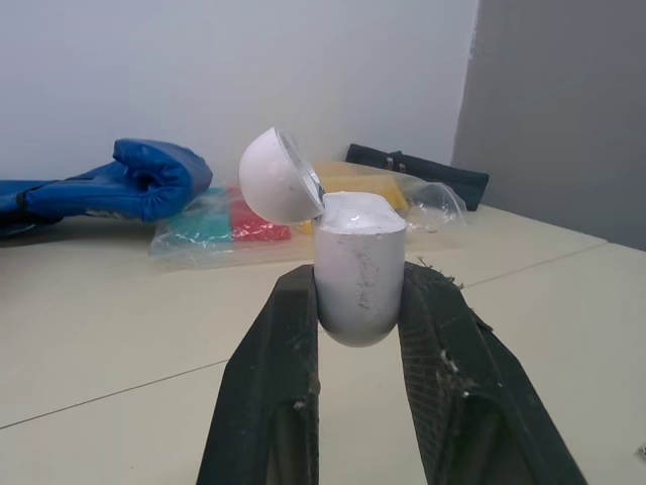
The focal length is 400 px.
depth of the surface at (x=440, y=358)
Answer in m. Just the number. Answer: 0.063
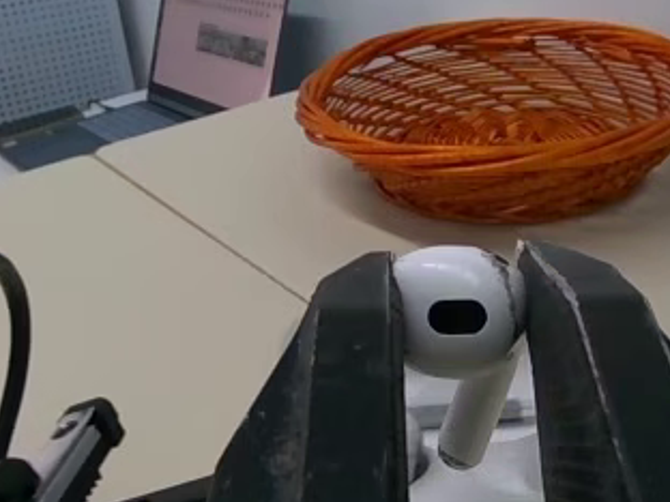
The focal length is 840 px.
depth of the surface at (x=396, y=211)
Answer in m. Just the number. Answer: 0.569
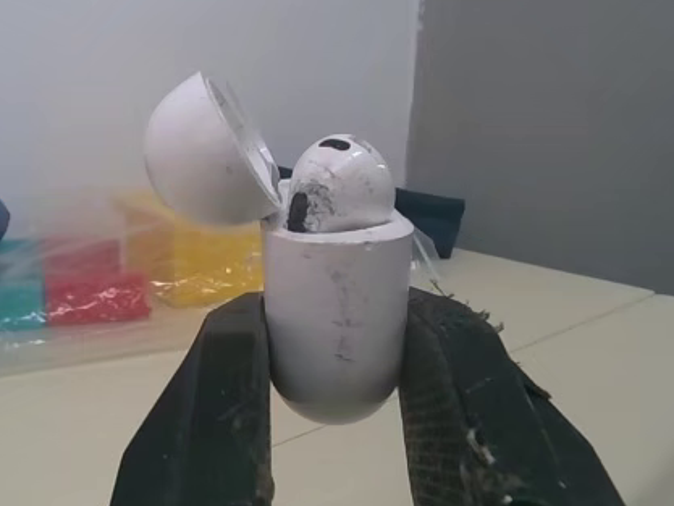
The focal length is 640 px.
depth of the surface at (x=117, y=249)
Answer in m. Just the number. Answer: 0.482
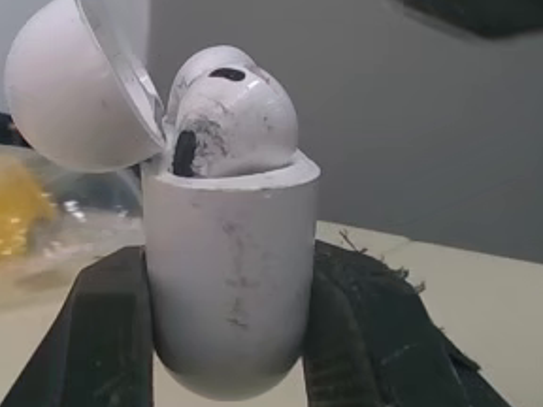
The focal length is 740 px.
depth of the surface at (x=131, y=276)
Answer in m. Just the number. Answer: 0.084
